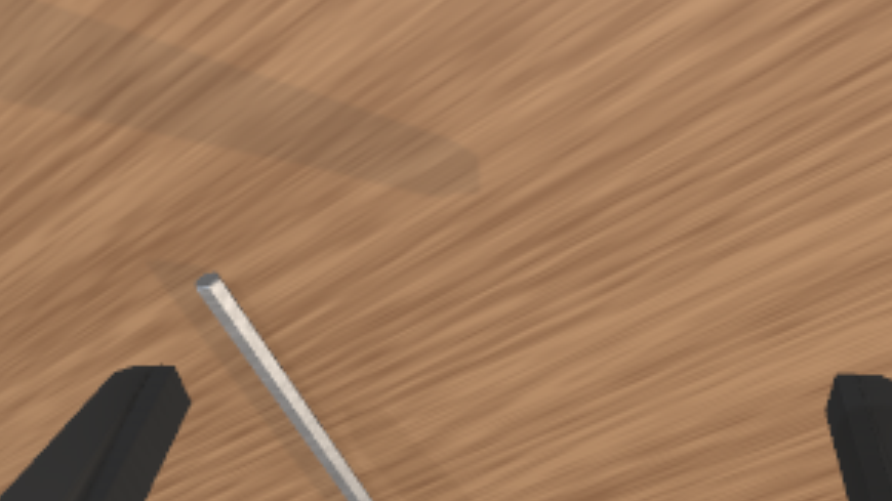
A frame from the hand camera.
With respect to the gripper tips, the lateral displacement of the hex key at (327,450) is 3.0 cm to the left.
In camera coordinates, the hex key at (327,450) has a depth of 13.0 cm.
